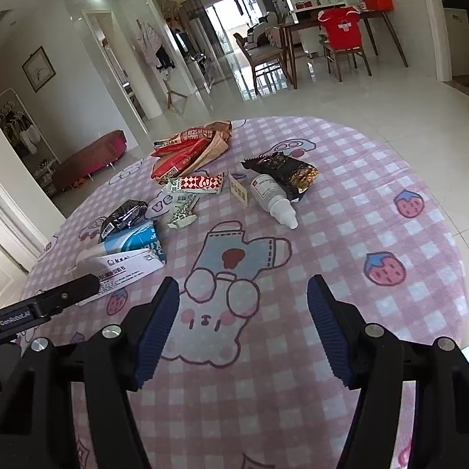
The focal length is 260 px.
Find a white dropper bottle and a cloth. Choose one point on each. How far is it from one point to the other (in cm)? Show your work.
White dropper bottle: pixel (276, 199), depth ≈ 21.5 cm
Cloth: pixel (369, 216), depth ≈ 18.8 cm
Offset across the image ≈ 7.2 cm
Depth offset = 21.5 - 18.8 = 2.7 cm
Distance = sqrt(offset across the image^2 + depth offset^2) = sqrt(7.2^2 + 2.7^2) = 7.7 cm
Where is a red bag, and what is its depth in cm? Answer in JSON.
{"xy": [187, 152], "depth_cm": 32.6}
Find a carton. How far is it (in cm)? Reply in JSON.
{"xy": [132, 249], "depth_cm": 24.3}
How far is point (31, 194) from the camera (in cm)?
138.0
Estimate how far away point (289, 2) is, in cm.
313.1
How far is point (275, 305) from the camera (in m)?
0.165
